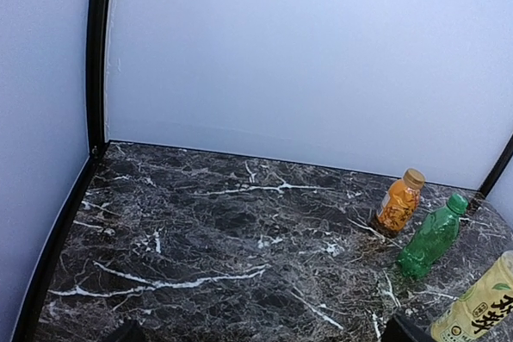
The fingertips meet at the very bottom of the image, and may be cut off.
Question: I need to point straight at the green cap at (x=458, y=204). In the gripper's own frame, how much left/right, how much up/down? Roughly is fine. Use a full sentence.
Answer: The sideways and vertical offset from the gripper's axis to the green cap at (x=458, y=204) is 281 mm to the right and 89 mm down.

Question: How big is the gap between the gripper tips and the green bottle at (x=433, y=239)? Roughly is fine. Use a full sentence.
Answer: The separation between the fingertips and the green bottle at (x=433, y=239) measures 389 mm.

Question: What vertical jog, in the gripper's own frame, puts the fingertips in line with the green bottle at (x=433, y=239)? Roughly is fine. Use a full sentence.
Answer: The up/down offset of the green bottle at (x=433, y=239) from the tool axis, in the gripper frame, is 148 mm down.

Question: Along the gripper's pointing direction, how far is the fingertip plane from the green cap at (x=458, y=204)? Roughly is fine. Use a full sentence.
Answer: In the gripper's forward direction, the gap from the tips to the green cap at (x=458, y=204) measures 250 mm.

